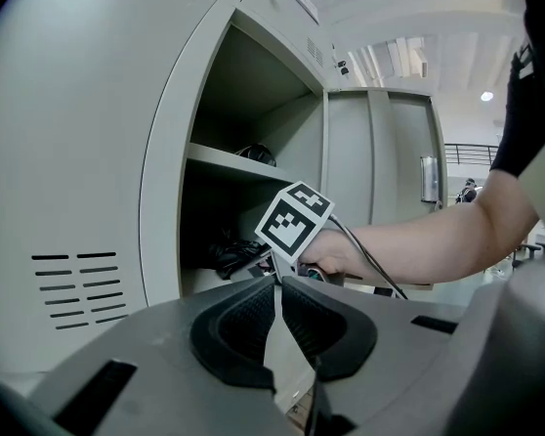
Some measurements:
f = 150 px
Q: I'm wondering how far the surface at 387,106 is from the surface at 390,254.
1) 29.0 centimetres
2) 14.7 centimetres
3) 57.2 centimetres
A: 1
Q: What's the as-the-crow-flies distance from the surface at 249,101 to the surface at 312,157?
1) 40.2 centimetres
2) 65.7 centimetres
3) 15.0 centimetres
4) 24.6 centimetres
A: 4
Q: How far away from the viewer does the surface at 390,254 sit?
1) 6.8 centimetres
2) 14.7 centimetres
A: 2
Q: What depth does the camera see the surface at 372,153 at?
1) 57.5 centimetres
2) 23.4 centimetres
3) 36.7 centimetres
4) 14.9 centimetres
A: 2
